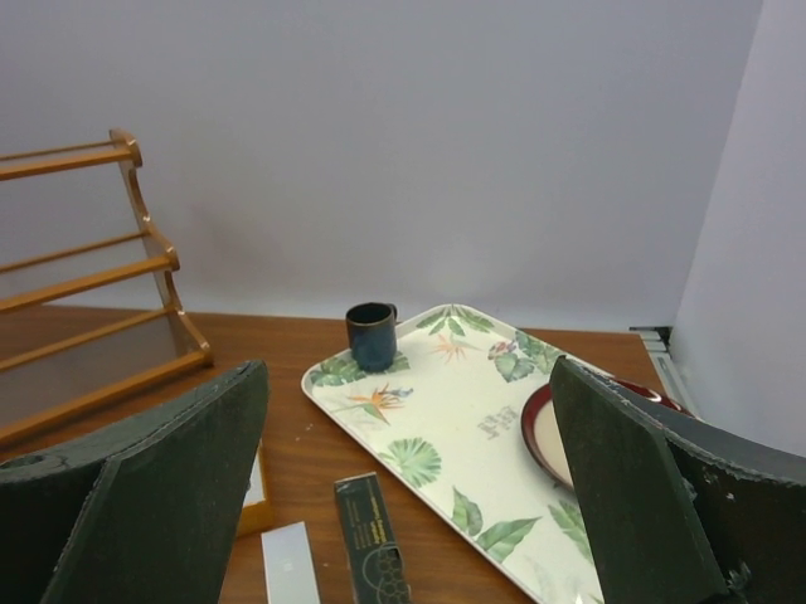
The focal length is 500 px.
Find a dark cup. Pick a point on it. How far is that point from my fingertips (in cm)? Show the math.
Where the fingertips would meet: at (408, 369), depth ≈ 14.9 cm
Dark cup: at (370, 321), depth ≈ 68.1 cm
Forward = object depth - fingertip depth = 68.1 - 14.9 = 53.2 cm
Right of the fingertips ≈ -5.6 cm
Down from the fingertips ≈ -0.2 cm
Total distance = √(forward² + right² + down²) = √(53.2² + (-5.6)² + (-0.2)²) = 53.5 cm
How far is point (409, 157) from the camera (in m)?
0.71
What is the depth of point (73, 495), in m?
0.07
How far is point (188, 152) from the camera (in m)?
0.74
